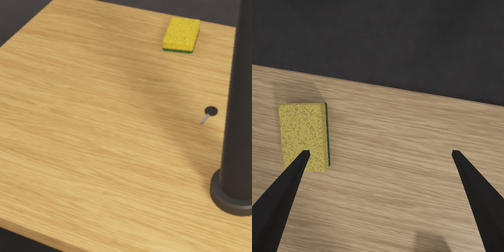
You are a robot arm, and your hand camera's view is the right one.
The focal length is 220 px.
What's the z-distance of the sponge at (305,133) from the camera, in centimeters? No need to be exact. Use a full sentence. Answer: The distance from the camera to the sponge at (305,133) is 29 centimeters.
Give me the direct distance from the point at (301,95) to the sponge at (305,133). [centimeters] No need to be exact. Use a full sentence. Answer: The distance separating the point at (301,95) and the sponge at (305,133) is roughly 6 centimeters.
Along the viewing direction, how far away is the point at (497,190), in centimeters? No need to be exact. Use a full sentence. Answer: The point at (497,190) appears at a camera distance of 29 centimeters.
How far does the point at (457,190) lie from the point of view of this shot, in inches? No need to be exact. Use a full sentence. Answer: The estimated depth of the point at (457,190) from the camera is 12 inches.
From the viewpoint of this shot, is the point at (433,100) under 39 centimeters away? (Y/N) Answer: Y
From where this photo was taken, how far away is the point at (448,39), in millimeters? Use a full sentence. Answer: The distance from the camera to the point at (448,39) is 1135 millimeters.
